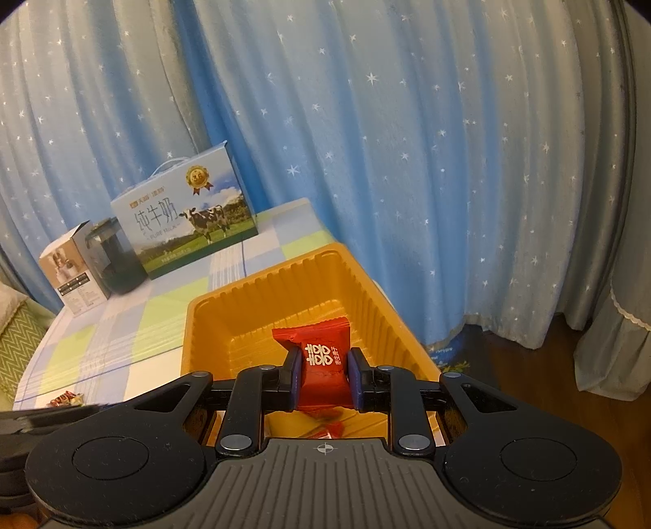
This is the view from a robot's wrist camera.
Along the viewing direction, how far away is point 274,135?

Approximately 68.7 centimeters.

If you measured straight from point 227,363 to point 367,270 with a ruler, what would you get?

Approximately 62.1 centimeters.

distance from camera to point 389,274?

Approximately 92.2 centimeters.

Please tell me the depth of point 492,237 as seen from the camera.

Approximately 88.0 centimeters.

